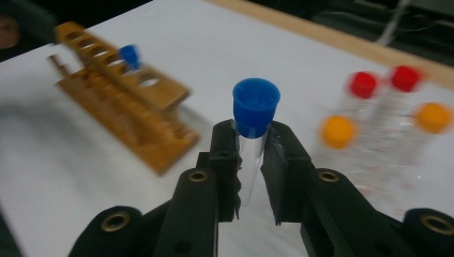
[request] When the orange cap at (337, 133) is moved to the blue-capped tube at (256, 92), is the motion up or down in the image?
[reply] up
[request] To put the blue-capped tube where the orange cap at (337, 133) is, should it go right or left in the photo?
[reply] right
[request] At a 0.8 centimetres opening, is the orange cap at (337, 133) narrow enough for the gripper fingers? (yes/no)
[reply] no
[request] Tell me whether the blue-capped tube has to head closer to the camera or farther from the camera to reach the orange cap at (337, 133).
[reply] farther
